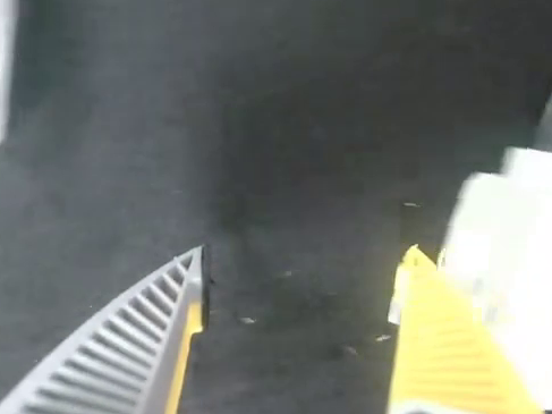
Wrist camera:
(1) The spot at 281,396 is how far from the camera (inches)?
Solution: 6.0
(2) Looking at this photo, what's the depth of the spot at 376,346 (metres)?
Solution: 0.149
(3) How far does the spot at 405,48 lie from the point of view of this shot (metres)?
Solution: 0.119
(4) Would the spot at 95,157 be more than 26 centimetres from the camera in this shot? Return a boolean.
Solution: False
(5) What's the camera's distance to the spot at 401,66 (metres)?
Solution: 0.121
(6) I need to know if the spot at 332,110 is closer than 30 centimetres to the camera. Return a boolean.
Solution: True
